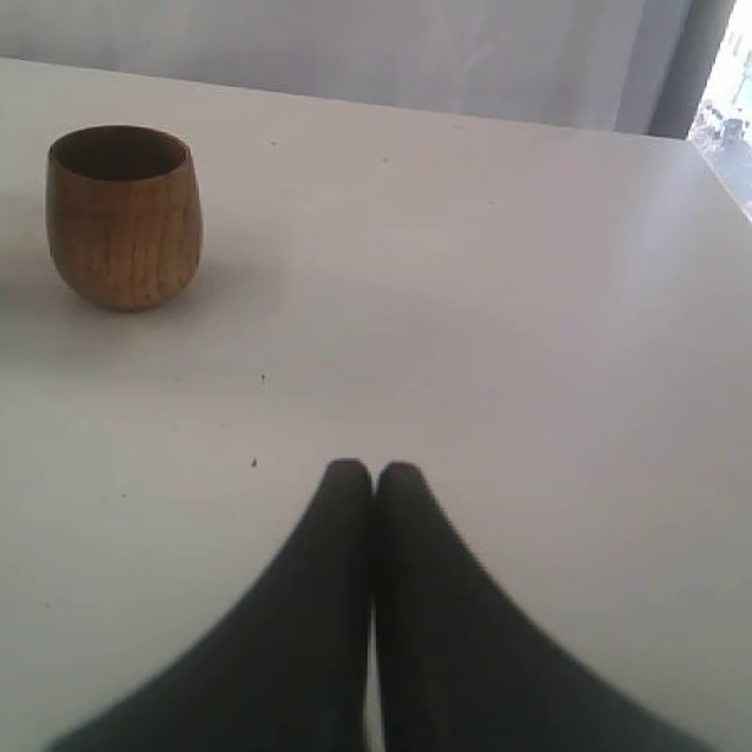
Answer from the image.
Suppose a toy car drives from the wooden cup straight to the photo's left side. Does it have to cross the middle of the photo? no
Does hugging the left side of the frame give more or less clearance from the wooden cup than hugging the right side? less
